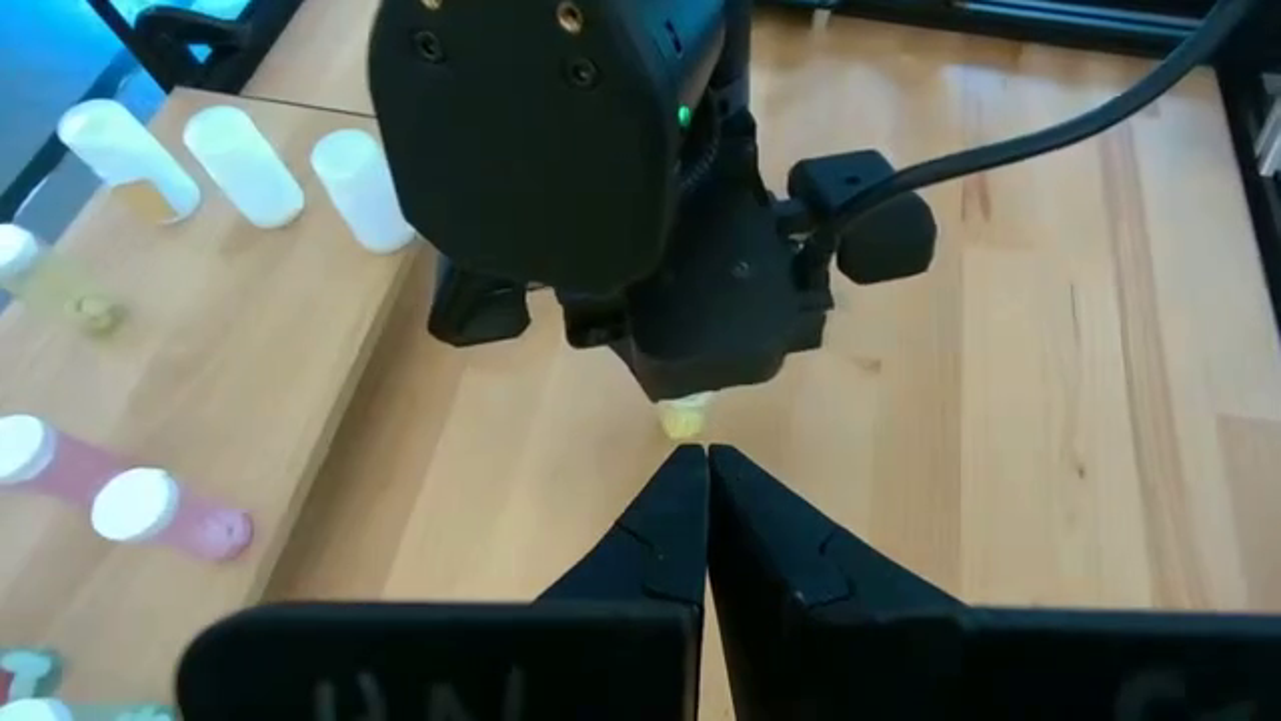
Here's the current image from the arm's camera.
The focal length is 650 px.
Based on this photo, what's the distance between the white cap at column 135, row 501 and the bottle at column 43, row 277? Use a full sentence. The 3D distance between the white cap at column 135, row 501 and the bottle at column 43, row 277 comes to 14.7 cm.
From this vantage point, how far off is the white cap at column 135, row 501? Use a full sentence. Along the camera's viewing axis, the white cap at column 135, row 501 is 23.5 cm out.
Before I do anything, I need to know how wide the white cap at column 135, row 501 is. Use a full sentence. The white cap at column 135, row 501 is roughly 2.9 cm across.
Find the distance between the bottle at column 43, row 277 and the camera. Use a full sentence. The distance from the camera to the bottle at column 43, row 277 is 30.0 cm.
